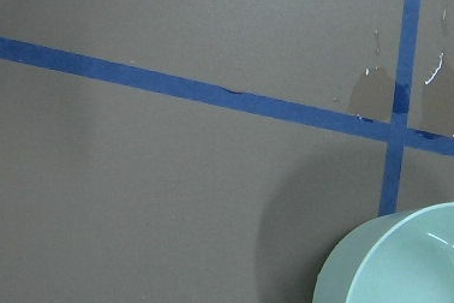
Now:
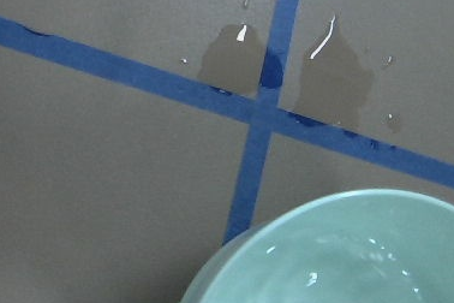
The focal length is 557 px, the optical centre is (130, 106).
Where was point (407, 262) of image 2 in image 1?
out of view
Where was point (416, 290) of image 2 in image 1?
out of view
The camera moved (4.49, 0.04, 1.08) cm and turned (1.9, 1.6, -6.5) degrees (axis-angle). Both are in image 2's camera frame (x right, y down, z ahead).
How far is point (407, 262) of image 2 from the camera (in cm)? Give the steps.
Match in image 1: out of view, so can't triangulate
Depth by eye ≈ 20.3 cm
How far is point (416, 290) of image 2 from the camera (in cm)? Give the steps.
Match in image 1: out of view, so can't triangulate
Depth by eye ≈ 20.8 cm
